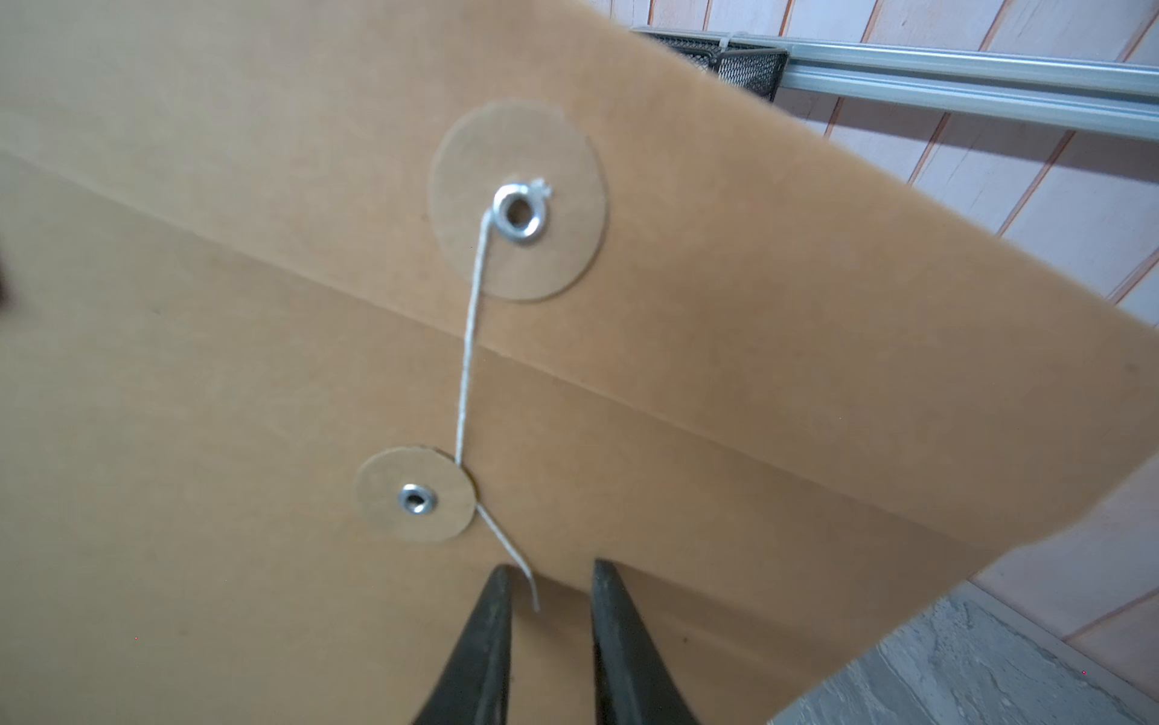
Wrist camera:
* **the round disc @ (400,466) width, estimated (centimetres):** 2.6
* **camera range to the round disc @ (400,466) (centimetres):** 8.4
